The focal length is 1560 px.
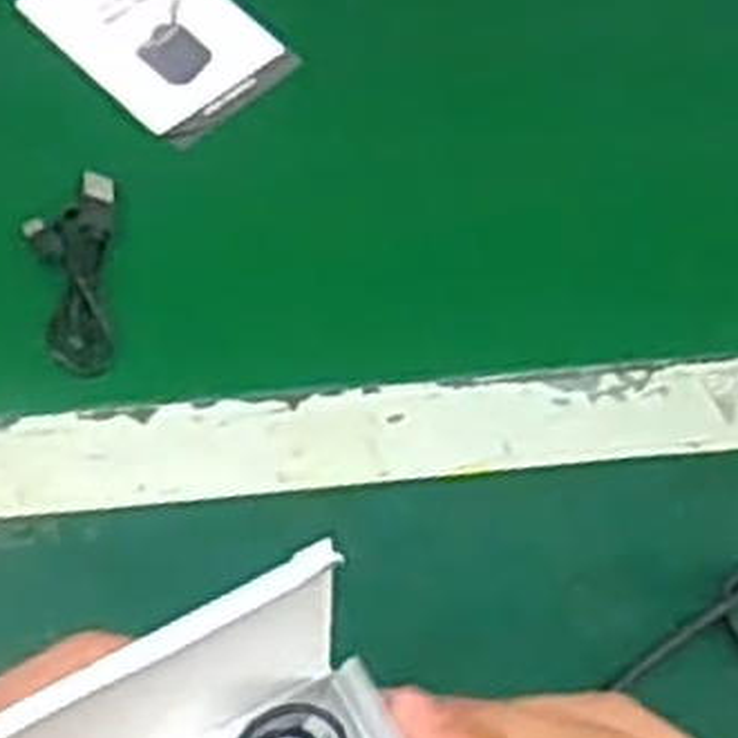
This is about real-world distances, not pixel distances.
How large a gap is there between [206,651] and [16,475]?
0.629 ft

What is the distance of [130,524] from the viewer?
0.539 meters

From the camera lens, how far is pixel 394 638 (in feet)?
1.723

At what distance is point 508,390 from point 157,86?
7.78 inches

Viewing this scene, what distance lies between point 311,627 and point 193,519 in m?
0.166

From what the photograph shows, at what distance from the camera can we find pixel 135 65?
0.652 meters

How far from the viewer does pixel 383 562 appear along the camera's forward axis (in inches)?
21.36

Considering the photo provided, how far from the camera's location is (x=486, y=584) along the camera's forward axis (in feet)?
1.776

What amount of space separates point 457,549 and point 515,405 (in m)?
0.062

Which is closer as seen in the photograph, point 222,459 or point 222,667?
point 222,667

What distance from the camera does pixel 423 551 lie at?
546 millimetres

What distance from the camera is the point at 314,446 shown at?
0.563 metres

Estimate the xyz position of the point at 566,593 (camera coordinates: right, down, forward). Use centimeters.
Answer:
(6.9, 7.8, 54.2)

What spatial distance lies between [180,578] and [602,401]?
17.1cm

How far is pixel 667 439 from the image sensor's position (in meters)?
0.584

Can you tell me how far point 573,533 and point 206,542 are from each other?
13.0 cm

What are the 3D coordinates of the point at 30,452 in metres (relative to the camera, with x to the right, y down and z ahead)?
(-0.119, 0.029, 0.544)

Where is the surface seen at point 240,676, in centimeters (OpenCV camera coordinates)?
(-3.2, 7.6, 38.0)

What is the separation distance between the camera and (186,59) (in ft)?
2.171
